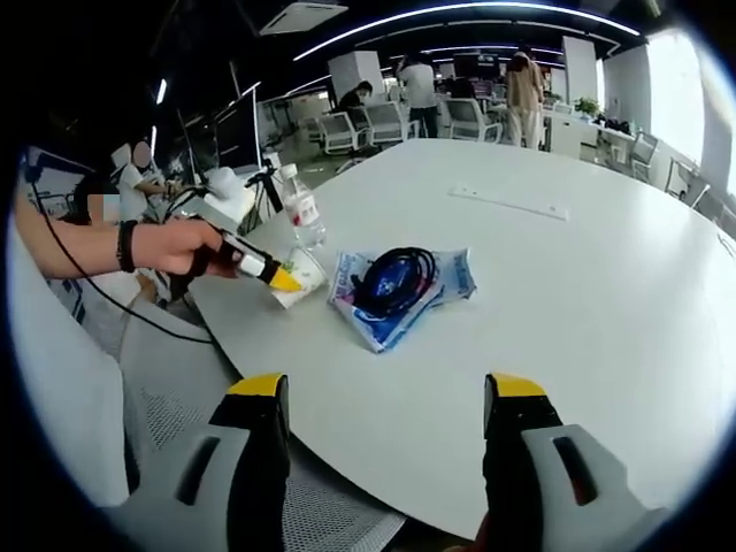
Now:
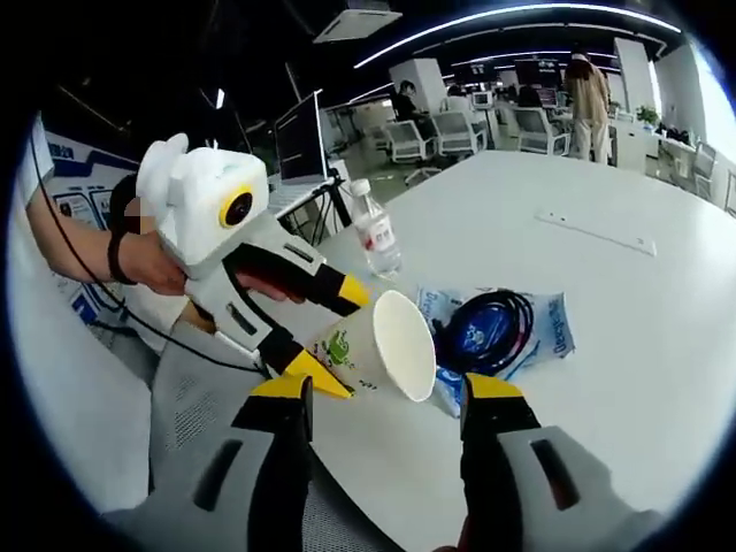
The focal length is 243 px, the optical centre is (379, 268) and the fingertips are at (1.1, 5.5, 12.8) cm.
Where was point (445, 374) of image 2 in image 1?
[362, 314]
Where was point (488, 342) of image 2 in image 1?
[396, 287]
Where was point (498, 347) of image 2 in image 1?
[403, 290]
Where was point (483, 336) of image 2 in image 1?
[393, 285]
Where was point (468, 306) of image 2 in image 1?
[380, 261]
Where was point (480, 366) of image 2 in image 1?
[392, 308]
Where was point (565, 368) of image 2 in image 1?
[471, 307]
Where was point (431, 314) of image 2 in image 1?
[350, 272]
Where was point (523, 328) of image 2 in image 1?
[426, 274]
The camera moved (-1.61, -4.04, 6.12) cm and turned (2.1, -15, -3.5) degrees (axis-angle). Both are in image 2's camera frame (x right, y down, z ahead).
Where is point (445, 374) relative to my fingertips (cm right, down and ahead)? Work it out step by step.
In image 1: (362, 314)
Lens distortion: too large to triangulate
Depth by eye ≈ 22.8 cm
Right of the camera ≈ 6.8 cm
Down from the camera ≈ 11.0 cm
From the fingertips = (right, down, depth) - fingertips = (6.8, 11.0, 22.8) - (1.1, 5.5, 12.8) = (5.7, 5.5, 10.0) cm
Between the fingers? no
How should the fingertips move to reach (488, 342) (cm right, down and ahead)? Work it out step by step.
In image 1: (396, 287)
Lens distortion: too large to triangulate
Depth by eye ≈ 23.9 cm
Right of the camera ≈ 11.8 cm
Down from the camera ≈ 8.1 cm
From the fingertips = (right, down, depth) - fingertips = (11.8, 8.1, 23.9) - (1.1, 5.5, 12.8) = (10.7, 2.6, 11.1) cm
Between the fingers? no
